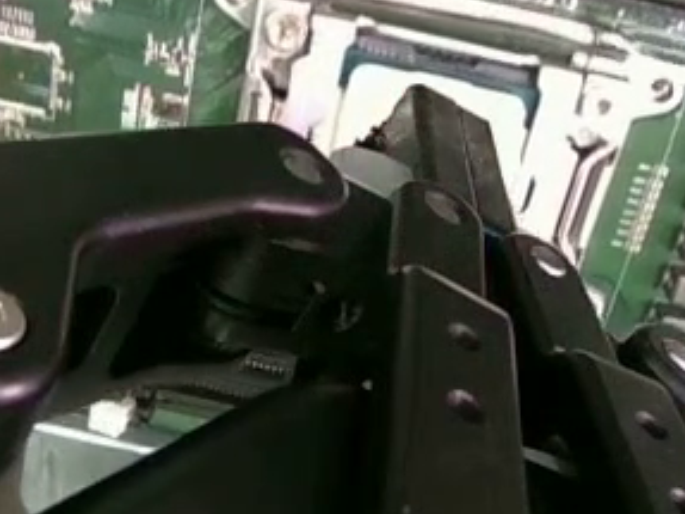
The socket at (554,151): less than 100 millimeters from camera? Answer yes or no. No
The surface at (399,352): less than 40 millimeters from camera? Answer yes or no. No
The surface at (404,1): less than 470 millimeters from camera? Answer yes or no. Yes
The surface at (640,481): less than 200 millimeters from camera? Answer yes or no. Yes
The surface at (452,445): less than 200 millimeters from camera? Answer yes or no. Yes
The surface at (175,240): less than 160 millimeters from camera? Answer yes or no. Yes
